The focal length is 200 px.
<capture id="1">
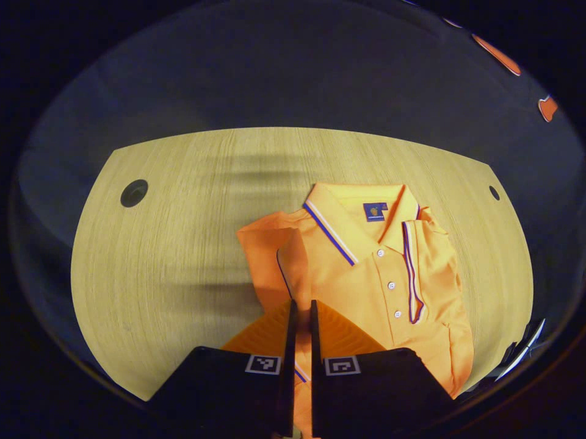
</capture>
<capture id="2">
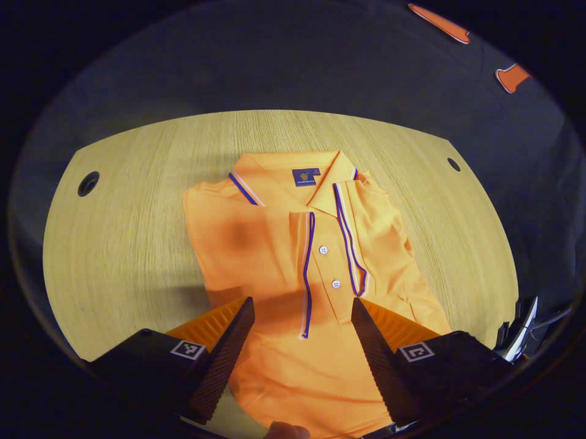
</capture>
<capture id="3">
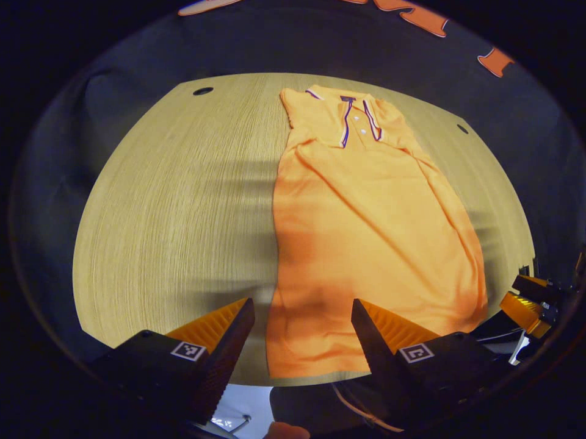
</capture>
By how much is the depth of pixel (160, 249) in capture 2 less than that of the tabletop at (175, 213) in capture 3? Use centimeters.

3.5 cm

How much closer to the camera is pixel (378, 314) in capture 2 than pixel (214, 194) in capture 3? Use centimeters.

13.1 cm

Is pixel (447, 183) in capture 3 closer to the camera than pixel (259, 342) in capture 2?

nope

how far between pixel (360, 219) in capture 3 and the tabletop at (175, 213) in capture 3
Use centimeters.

23.8 cm

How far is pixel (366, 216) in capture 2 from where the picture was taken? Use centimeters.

23.0 cm

